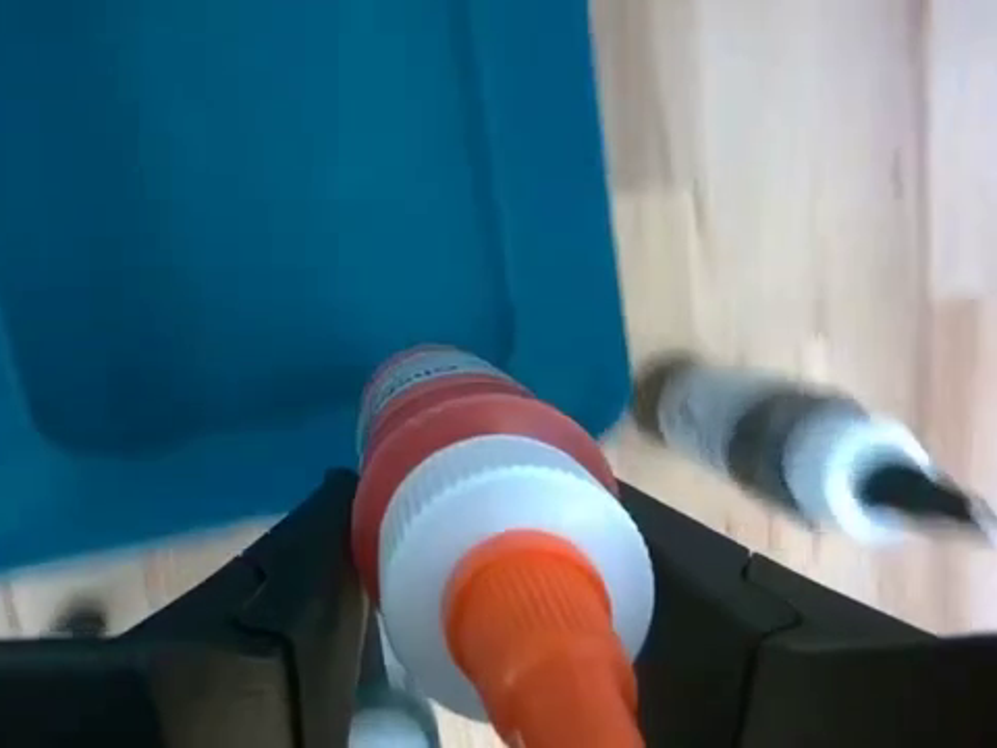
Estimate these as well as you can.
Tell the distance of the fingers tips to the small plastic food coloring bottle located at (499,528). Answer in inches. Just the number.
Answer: 1.7
